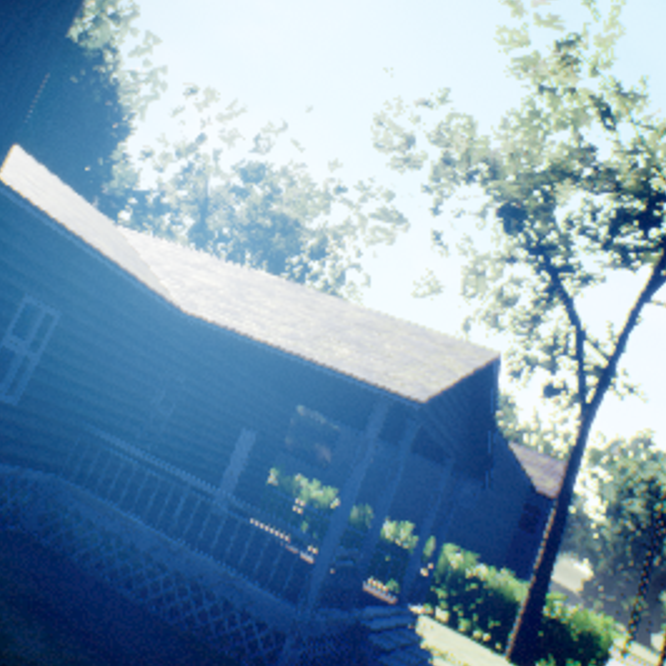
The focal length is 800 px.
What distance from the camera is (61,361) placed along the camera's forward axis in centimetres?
1326

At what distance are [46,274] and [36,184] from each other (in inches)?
58.4

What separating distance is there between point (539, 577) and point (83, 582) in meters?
21.0

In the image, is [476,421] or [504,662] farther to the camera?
[504,662]

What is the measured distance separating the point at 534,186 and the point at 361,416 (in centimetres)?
1479

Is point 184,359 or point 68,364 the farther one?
point 184,359

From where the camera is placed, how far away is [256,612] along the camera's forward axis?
1290 cm

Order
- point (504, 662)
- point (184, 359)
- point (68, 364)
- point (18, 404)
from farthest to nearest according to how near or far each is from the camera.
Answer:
point (504, 662), point (184, 359), point (68, 364), point (18, 404)

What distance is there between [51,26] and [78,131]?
149 feet

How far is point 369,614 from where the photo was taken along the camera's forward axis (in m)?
15.9

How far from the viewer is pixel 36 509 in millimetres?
14116

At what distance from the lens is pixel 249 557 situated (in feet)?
54.1

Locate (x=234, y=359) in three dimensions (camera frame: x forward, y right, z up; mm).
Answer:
(19043, -2392, -514)

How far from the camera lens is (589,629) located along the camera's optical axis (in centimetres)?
3299

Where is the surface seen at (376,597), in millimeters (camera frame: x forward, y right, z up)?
(20202, 837, -5844)

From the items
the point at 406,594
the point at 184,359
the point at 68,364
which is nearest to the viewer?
the point at 68,364

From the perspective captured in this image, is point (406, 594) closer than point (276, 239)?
Yes

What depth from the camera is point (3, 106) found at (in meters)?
3.29

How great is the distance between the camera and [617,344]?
30.6 m

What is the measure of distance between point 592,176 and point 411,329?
50.1 ft

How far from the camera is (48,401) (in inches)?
525

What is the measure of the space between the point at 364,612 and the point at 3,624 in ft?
25.9

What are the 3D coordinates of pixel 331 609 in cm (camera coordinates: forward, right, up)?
(1400, -14, -427)
